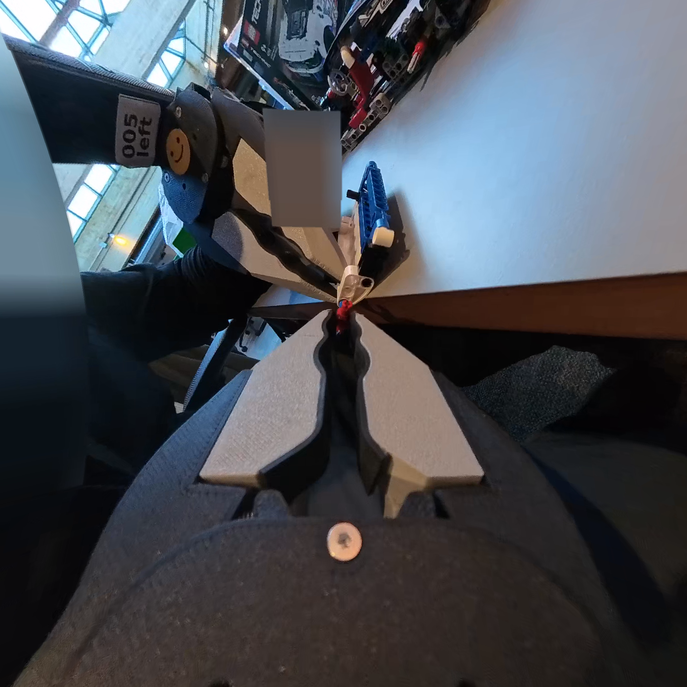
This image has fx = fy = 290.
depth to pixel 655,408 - 20.5 inches
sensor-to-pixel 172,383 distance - 46.0 inches
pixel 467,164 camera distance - 5.2 inches
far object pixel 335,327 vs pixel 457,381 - Pixel 457,381
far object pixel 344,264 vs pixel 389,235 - Pixel 344,264
